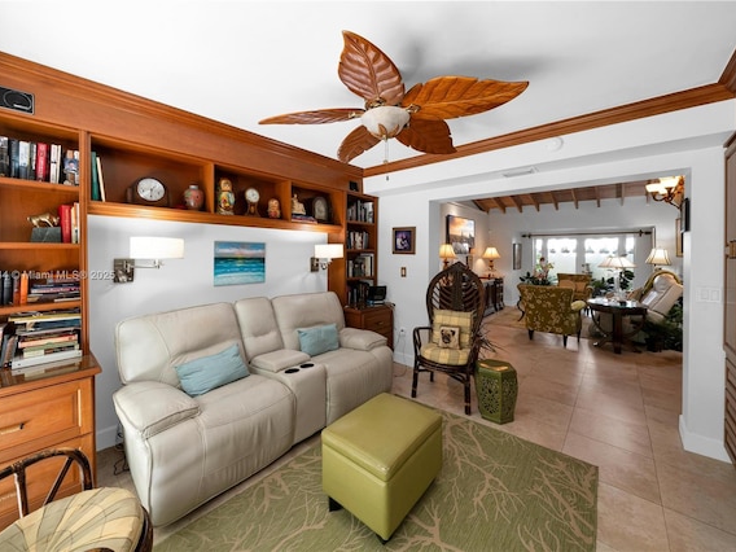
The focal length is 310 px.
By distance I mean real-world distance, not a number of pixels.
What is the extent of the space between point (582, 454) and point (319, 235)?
3.25 m

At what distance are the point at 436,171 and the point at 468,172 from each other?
15.1 inches

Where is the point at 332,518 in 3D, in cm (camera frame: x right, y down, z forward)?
(-20, 136, 173)

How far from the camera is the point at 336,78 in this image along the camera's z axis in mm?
1955

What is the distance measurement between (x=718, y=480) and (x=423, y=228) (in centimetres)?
316

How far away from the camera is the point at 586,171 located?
113 inches

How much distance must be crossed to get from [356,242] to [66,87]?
2.96m

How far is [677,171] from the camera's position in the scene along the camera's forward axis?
8.09ft

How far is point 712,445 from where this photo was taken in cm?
229

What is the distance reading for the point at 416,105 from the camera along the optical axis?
5.23ft

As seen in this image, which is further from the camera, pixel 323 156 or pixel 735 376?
pixel 323 156

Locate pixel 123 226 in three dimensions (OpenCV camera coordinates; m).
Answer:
(-1.90, -0.39, 2.38)

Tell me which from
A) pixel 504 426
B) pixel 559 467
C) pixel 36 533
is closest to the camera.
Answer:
pixel 36 533

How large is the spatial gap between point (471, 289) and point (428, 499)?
2127mm

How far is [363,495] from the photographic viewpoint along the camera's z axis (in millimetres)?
1574

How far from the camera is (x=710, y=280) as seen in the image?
2.28 meters

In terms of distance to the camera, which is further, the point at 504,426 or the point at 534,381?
the point at 534,381

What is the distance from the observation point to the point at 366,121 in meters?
1.68

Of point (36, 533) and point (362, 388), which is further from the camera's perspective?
point (362, 388)

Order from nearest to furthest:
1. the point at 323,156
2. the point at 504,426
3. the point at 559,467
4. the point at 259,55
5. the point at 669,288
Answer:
the point at 259,55
the point at 559,467
the point at 504,426
the point at 323,156
the point at 669,288

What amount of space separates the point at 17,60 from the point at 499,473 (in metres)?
3.86

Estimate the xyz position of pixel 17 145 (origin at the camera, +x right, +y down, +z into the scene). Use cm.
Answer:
(-213, -79, 185)

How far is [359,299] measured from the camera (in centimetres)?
420
